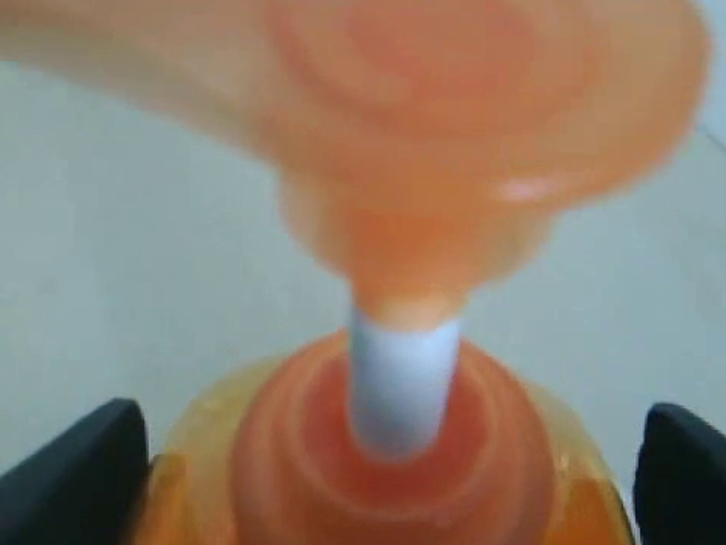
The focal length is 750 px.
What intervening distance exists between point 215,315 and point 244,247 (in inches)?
1.95

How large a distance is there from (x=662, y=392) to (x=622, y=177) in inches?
6.33

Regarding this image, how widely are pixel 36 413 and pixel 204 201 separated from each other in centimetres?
15.3

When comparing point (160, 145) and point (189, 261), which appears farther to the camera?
point (160, 145)

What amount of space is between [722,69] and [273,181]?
298 mm

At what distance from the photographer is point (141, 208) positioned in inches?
17.67

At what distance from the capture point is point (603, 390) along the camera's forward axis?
1.197 ft

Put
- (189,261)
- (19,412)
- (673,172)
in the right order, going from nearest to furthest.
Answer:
(19,412) < (189,261) < (673,172)

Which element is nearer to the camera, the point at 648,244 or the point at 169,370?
the point at 169,370

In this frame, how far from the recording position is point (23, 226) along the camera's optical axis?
43.7 centimetres

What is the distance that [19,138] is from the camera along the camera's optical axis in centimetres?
49.0

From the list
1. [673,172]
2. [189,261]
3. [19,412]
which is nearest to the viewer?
[19,412]

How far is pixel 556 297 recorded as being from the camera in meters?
0.405

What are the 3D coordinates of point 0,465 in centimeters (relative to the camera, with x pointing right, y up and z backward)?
(-15.4, -8.2, -33.9)

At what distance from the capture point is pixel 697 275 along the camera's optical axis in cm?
41.6

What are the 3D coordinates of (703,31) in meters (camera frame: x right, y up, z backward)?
(0.224, 0.158, -0.484)

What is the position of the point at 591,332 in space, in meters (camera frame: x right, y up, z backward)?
(0.119, -0.031, -0.389)

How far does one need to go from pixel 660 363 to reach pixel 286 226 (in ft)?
0.714

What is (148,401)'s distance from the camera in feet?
1.184

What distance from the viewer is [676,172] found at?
0.476 metres

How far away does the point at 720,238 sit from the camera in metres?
0.436

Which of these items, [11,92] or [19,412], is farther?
[11,92]
